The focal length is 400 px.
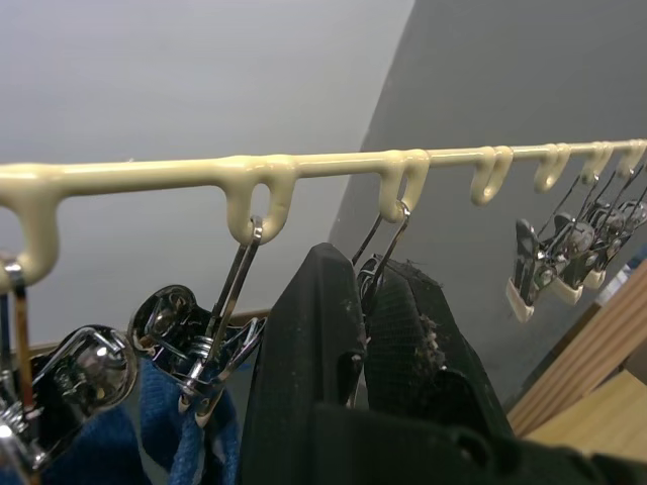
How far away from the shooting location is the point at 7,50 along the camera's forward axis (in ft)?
1.903

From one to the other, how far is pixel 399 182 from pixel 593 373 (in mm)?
440

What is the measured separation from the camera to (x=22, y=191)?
0.198 feet

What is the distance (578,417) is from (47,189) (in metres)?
0.384

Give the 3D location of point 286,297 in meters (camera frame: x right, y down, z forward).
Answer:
(-0.008, 0.011, 0.081)

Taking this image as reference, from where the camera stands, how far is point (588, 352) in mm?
428

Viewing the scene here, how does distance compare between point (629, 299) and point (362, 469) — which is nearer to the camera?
point (362, 469)

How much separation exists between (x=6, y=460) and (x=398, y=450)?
0.285ft

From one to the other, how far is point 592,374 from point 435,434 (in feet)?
1.535

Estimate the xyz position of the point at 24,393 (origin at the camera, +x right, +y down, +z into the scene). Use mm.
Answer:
(-73, 37, 95)

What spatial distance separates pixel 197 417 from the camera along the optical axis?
0.094 meters

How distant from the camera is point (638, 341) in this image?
388 mm

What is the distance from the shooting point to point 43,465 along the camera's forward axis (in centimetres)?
8.7

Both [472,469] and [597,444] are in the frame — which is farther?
[597,444]

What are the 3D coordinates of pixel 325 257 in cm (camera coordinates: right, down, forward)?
(0.0, 0.3, 8.8)

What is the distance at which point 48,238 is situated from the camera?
7.1 cm

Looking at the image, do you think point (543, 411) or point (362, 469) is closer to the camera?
point (362, 469)

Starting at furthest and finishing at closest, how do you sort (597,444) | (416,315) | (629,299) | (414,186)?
(629,299) > (597,444) > (414,186) > (416,315)

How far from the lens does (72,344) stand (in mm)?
110

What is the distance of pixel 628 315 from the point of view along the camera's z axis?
408mm

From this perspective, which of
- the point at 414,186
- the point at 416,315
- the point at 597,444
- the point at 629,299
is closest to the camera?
the point at 416,315
